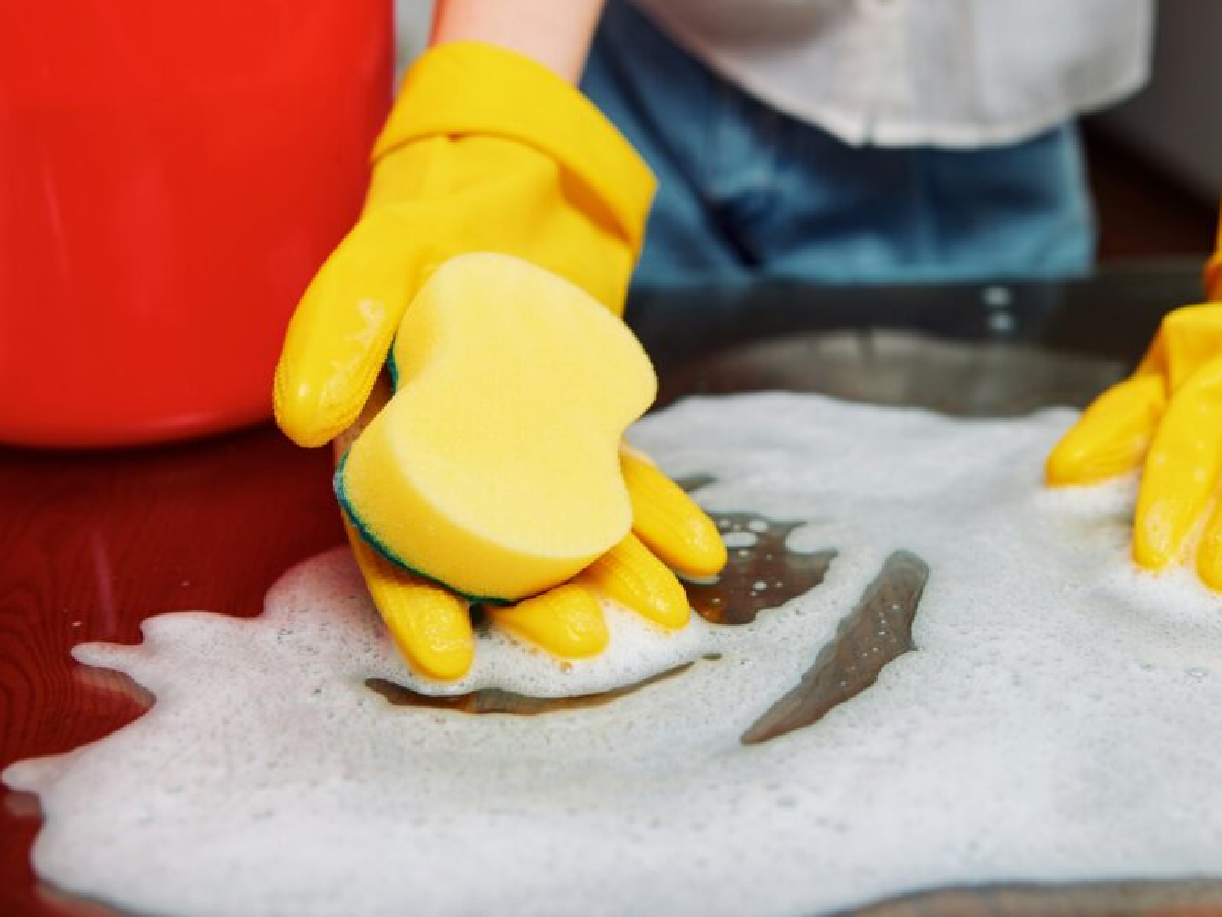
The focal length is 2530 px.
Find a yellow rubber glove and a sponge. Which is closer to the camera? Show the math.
Yellow rubber glove: at (533, 209), depth ≈ 106.9 cm
Sponge: at (499, 431), depth ≈ 92.4 cm
Compare the depths: 92.4 < 106.9
Answer: sponge
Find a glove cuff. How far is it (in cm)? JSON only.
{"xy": [527, 121], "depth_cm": 107.5}
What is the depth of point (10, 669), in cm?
91.9
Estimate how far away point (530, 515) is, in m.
0.906
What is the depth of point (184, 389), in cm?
108.2
